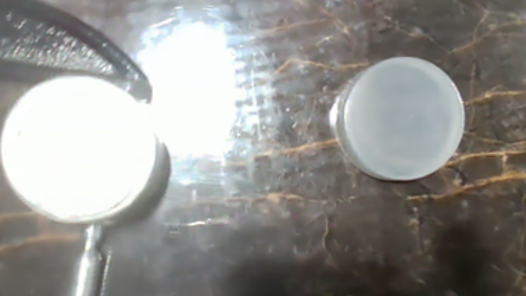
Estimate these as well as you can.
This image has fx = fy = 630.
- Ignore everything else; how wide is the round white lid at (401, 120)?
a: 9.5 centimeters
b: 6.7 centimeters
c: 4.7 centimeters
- b
